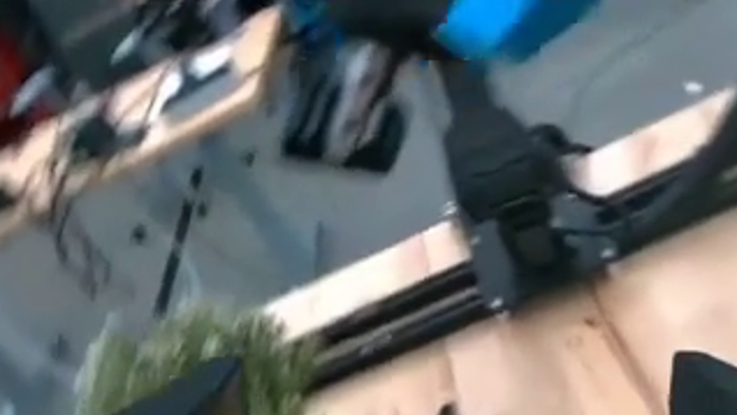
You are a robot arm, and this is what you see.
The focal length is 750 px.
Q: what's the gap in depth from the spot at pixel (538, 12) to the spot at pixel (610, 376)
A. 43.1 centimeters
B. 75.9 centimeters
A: A
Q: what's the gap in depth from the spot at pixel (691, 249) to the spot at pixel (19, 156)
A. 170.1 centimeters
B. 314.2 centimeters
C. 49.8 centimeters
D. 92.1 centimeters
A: A
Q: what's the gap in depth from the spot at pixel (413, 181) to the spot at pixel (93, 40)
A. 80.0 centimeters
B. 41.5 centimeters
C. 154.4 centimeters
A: A
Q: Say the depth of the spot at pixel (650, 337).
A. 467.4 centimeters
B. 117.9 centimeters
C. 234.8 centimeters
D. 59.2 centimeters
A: D
